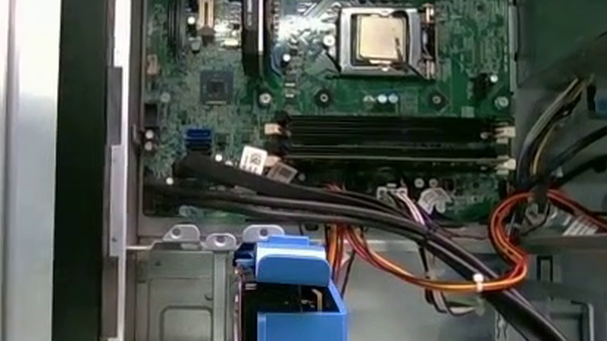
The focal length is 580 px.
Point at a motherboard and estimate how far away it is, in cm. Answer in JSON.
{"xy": [328, 44], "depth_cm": 38.8}
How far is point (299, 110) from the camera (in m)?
0.387
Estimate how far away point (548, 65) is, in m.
0.357
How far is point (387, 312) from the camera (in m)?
0.396
